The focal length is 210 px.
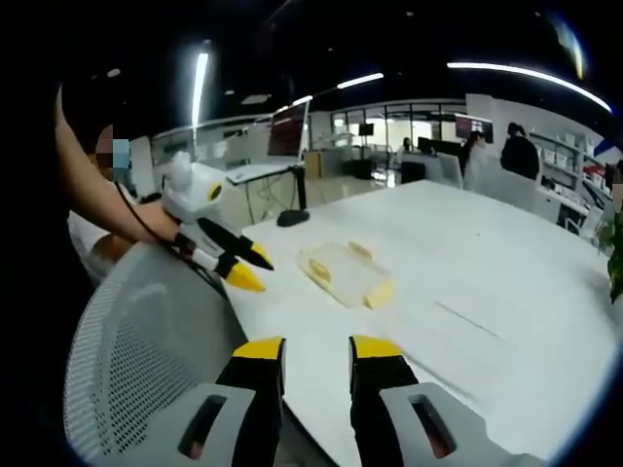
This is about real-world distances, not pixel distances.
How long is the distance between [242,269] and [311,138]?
585.2 centimetres

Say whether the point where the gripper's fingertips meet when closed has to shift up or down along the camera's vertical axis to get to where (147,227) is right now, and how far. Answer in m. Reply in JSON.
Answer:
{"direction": "up", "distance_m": 0.072}

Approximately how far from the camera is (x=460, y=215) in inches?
23.01

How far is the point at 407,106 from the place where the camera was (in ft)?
13.732

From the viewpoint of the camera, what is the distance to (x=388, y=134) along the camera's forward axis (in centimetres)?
469.3

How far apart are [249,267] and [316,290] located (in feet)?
0.522

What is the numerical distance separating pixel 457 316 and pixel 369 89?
6.039 metres

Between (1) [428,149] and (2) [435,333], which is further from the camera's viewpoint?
(1) [428,149]

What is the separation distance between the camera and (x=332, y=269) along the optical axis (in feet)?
1.251

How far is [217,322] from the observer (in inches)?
10.56

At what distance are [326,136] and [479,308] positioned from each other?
560.7 centimetres

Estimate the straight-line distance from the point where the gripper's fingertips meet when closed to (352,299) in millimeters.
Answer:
189

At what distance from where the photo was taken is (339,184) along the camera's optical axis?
14.117ft

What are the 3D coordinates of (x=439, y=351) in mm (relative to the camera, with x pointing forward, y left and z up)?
(199, -158, -142)

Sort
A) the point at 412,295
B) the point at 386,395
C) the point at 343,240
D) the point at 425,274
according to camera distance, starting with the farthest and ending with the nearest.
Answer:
the point at 343,240 → the point at 425,274 → the point at 412,295 → the point at 386,395

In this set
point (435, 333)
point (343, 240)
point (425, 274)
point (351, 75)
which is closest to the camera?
point (435, 333)

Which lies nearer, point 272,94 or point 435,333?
point 435,333

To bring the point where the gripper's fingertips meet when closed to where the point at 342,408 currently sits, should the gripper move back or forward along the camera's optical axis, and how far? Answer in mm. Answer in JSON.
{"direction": "forward", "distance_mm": 32}

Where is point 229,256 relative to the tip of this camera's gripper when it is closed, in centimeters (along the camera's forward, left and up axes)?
(11.2, 11.7, 3.5)

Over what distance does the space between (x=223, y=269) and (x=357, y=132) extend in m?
5.128

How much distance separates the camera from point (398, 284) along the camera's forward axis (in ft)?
1.070

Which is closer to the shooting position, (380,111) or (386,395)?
(386,395)

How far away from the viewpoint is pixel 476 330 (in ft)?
0.681

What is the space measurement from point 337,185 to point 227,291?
4.157m

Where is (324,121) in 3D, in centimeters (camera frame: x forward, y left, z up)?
(519.1, -27.0, 339.8)

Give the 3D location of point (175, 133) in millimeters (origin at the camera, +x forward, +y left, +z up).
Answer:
(4115, 3801, 2901)

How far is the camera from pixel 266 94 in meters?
4.052
